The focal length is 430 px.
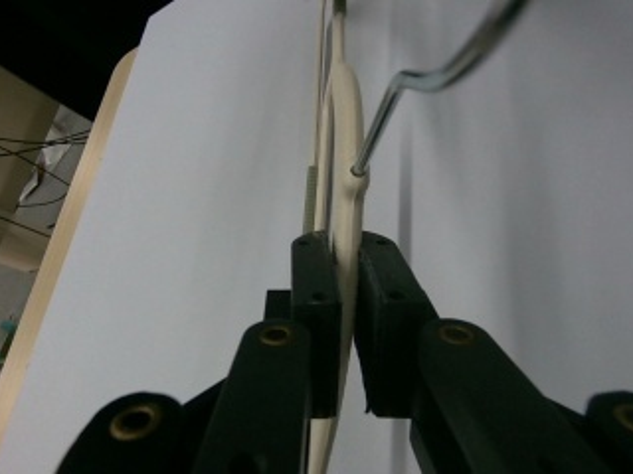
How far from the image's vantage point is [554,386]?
148mm

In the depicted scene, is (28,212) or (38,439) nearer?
(38,439)

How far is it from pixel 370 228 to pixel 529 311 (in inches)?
3.15

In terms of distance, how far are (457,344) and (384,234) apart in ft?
0.458

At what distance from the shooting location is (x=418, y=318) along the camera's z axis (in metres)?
0.078

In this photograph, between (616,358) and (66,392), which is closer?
(616,358)

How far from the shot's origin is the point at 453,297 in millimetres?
178

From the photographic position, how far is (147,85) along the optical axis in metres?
0.424

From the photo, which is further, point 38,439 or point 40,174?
point 40,174

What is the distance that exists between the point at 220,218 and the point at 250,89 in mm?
106

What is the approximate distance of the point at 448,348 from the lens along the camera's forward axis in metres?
0.068

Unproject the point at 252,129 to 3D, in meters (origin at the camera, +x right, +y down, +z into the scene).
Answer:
(-0.045, -0.075, 0.298)

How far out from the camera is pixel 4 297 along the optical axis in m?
2.030

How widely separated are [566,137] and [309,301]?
155 millimetres

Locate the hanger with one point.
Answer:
[345,119]

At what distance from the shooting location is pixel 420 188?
8.14 inches

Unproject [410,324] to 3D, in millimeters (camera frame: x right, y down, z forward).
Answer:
(17, 16, 78)

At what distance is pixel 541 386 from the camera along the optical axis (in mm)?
150

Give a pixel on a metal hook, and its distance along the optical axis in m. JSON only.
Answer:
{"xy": [420, 79], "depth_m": 0.224}
